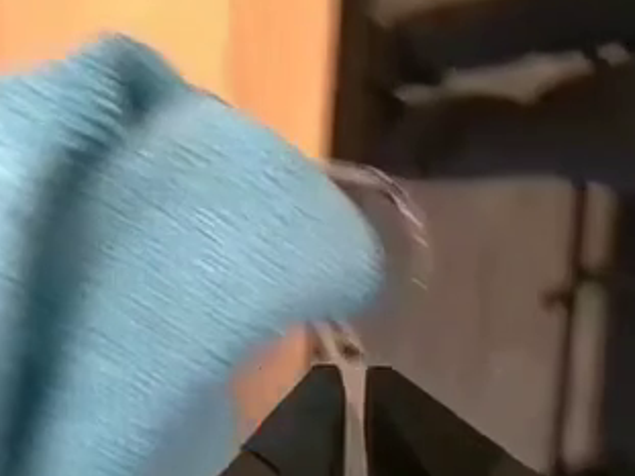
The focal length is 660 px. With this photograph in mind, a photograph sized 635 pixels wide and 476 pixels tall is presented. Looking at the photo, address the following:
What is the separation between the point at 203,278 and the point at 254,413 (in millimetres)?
151

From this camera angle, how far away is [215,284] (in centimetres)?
14.6

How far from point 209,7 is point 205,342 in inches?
6.98

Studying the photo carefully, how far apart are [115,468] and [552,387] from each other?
1.801m

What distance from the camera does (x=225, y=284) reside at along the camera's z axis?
14.6 cm

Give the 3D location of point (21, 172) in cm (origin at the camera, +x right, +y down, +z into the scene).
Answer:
(-6.2, -1.4, 13.8)

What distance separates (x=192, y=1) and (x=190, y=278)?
0.165 m

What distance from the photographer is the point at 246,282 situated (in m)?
0.146

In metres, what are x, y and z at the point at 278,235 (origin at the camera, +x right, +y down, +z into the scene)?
(-0.009, 0.000, 0.148)

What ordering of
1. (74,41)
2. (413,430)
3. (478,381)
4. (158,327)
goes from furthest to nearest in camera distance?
(478,381), (74,41), (158,327), (413,430)

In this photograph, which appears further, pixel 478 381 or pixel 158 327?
pixel 478 381

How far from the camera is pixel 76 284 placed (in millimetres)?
146

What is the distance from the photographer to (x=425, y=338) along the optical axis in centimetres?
148.1

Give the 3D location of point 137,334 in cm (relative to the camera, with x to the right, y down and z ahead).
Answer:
(-4.0, 2.1, 14.5)

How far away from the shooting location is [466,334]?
1557 mm

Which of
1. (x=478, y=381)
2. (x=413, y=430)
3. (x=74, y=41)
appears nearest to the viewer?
(x=413, y=430)

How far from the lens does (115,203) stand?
14.9 cm

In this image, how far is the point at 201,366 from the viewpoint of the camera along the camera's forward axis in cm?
14.5

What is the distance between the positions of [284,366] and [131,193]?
0.161 metres

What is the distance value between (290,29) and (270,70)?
0.022 m

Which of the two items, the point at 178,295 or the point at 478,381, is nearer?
the point at 178,295

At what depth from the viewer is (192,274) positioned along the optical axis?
146mm

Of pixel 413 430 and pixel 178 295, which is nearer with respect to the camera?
pixel 413 430
